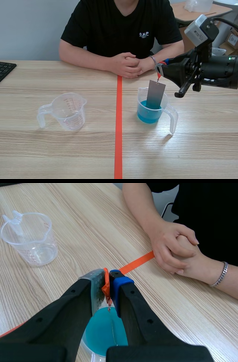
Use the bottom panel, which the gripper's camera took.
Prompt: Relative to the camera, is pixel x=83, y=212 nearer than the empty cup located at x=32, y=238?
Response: no

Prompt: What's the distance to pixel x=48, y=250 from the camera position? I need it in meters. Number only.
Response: 0.306

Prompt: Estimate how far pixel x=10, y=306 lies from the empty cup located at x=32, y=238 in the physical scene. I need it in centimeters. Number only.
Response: 16.3

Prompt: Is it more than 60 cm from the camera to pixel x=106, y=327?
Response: no

